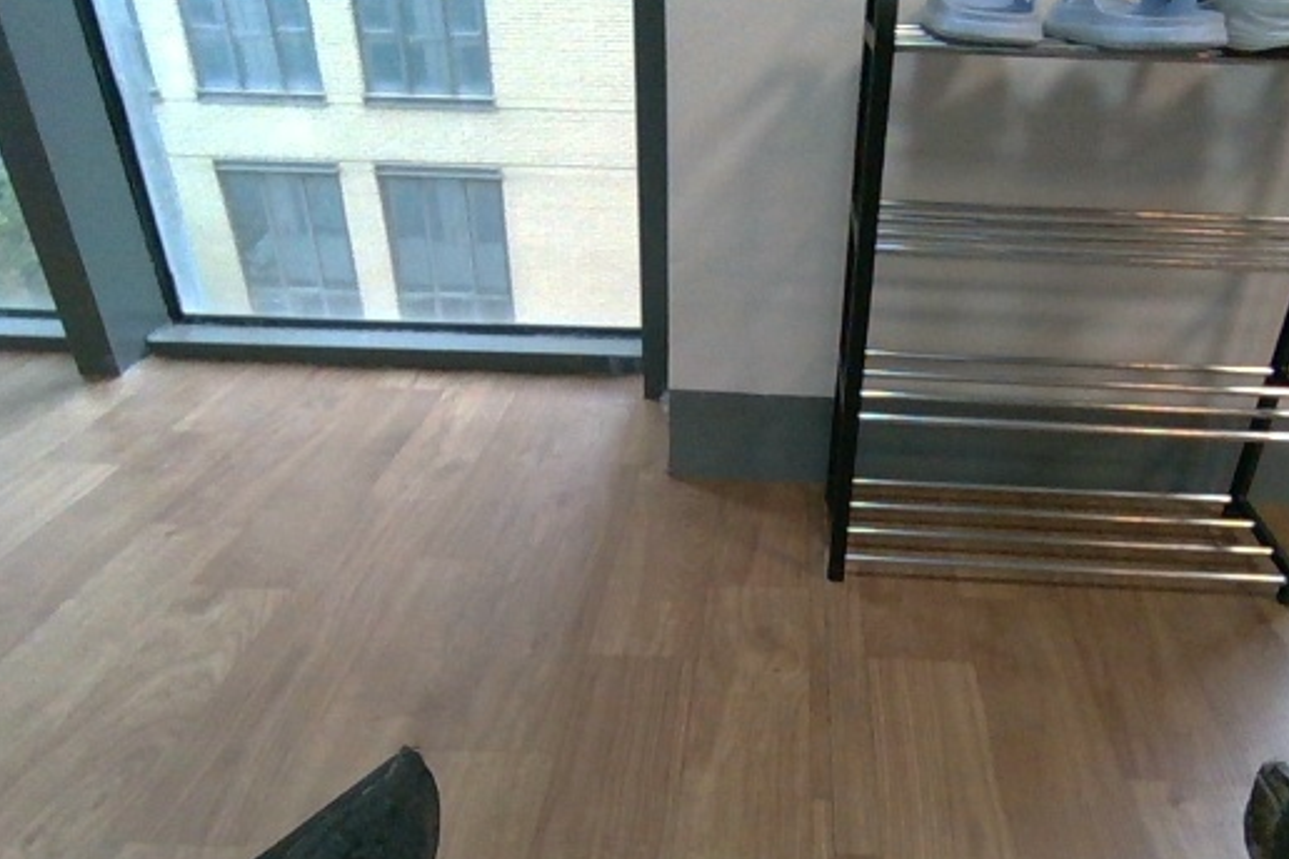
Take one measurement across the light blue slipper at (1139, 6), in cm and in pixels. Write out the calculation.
Physical size ~ 10.6 cm
Opposite edges: (1055, 6), (1197, 6)
Size in pixels = 1197 - 1055 = 142 px
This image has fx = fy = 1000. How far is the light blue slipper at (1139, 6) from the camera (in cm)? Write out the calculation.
Distance from the camera = focal length * physical size / size in pixels = 1000 * 10.6 / 142 = 74.6 cm
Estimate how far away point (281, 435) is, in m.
1.359
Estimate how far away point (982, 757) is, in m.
0.835
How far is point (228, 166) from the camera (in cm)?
144.8
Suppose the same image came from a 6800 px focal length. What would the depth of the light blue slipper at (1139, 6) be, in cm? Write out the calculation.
Distance from the camera = focal length * physical size / size in pixels = 6800 * 10.6 / 142 = 507.6 cm
